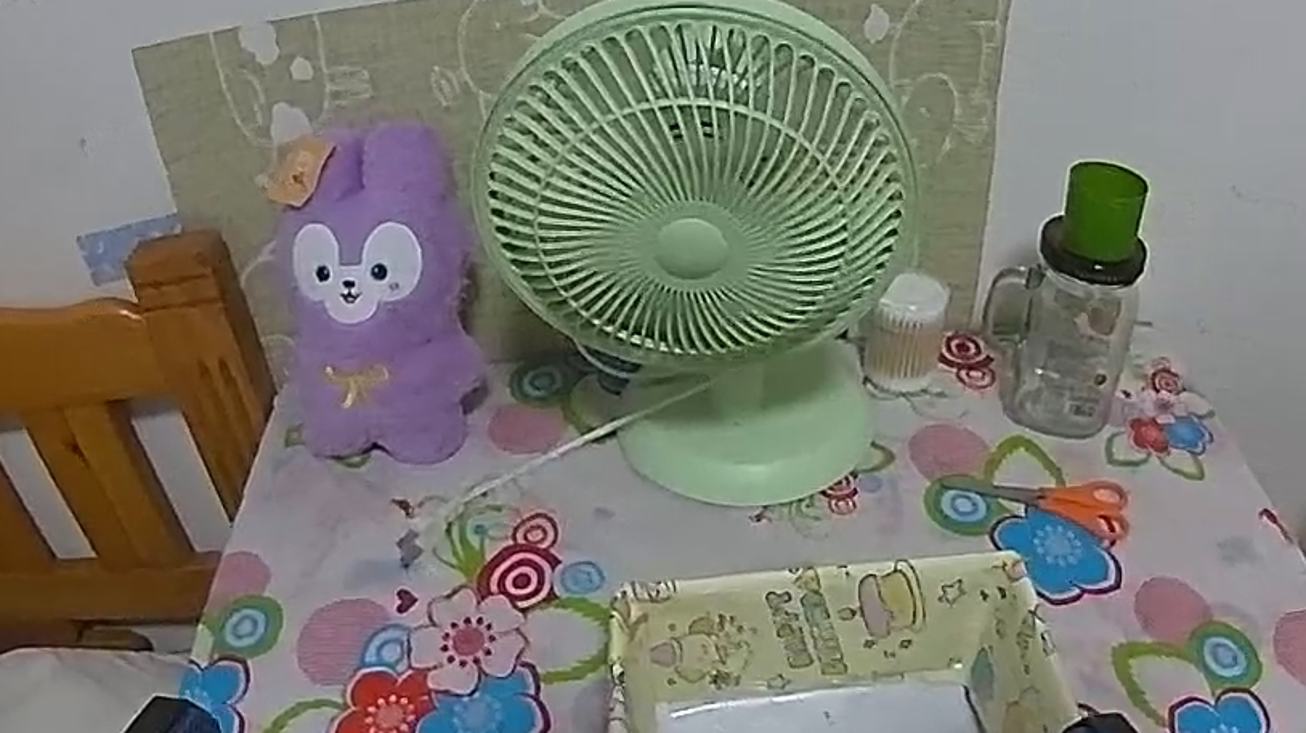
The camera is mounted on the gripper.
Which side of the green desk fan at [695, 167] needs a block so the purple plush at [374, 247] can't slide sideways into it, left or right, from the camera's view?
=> Left.
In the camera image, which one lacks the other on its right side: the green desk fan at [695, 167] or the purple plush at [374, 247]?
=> The green desk fan.
